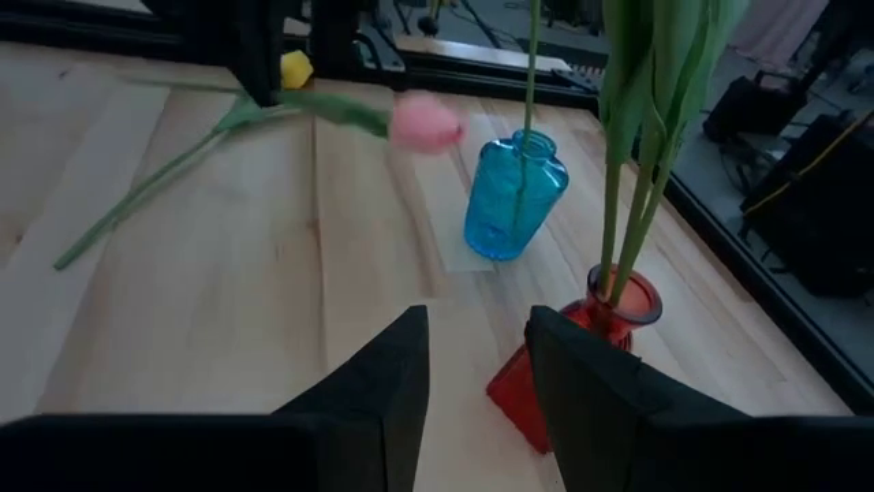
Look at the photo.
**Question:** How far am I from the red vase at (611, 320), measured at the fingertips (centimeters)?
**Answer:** 12.1

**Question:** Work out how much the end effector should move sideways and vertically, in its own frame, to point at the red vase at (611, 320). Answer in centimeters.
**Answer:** right 6.9, down 4.9

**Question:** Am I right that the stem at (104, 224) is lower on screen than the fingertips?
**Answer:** no

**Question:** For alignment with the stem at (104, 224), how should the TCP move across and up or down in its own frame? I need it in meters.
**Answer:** left 0.240, down 0.035

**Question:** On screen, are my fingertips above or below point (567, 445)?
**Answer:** above

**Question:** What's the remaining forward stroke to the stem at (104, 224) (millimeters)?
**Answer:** 188

